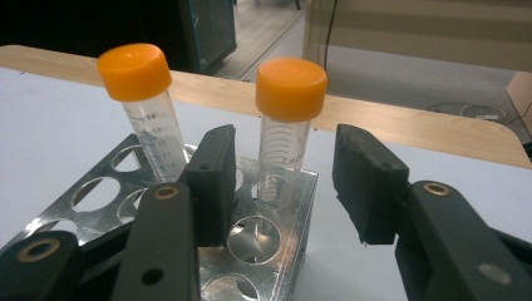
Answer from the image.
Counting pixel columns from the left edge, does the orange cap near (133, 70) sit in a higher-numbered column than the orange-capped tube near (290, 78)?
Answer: no
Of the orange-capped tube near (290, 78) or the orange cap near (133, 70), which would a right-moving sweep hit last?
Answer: the orange-capped tube
